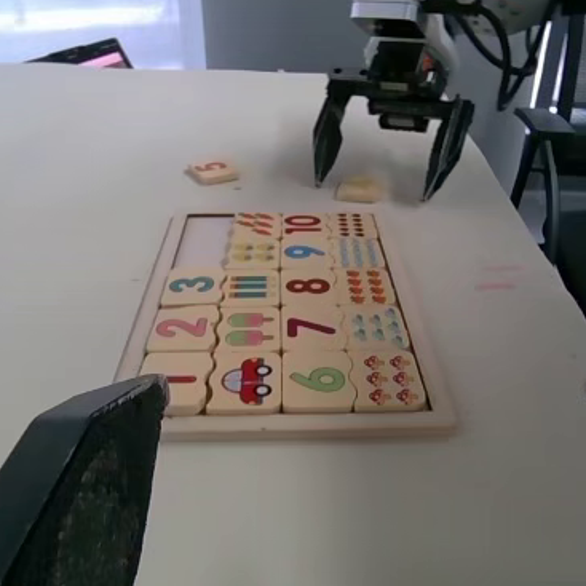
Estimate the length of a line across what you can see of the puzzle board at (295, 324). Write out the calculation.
Real span ≈ 13.0 cm
Edges: (133, 328), (421, 321)
Span in the image = √((421 − 133)² + (328 − 321)²) = 288 px
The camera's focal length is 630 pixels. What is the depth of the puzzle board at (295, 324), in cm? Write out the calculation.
Distance = focal length × real span ÷ span in the image = 630 × 13.0 ÷ 288 = 28.4 cm
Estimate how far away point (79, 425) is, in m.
0.074
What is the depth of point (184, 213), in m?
0.386
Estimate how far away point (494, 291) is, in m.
0.322
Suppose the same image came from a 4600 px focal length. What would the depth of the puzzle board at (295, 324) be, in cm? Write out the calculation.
Distance = focal length × real span ÷ span in the image = 4600 × 13.0 ÷ 288 = 207.6 cm
